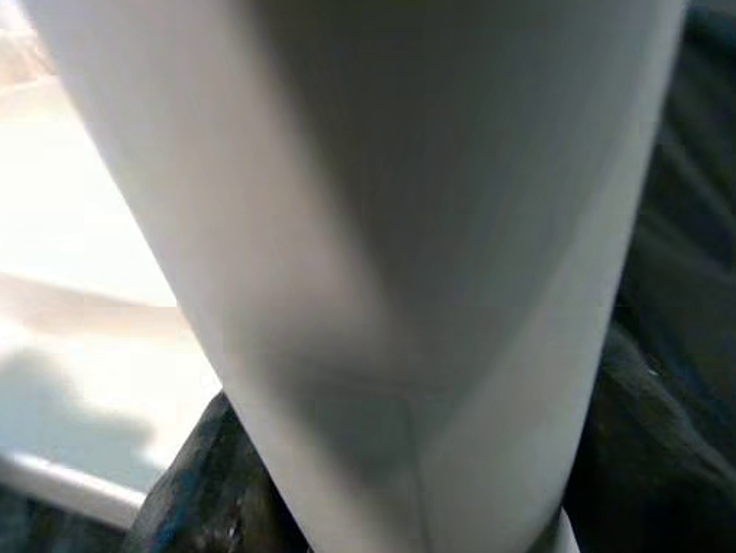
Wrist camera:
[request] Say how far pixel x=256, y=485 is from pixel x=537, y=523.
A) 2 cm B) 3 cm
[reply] B) 3 cm
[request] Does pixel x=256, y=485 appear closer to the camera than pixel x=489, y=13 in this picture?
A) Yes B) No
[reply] B) No
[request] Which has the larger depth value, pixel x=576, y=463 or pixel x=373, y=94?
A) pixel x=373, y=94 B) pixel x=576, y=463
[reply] B) pixel x=576, y=463
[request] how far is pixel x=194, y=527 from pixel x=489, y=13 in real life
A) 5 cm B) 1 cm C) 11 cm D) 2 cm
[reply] A) 5 cm
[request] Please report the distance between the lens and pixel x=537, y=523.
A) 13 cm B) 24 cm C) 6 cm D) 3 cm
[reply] C) 6 cm
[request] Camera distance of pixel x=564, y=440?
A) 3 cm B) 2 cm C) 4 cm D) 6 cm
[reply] D) 6 cm
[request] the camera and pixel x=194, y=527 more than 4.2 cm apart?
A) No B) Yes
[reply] B) Yes
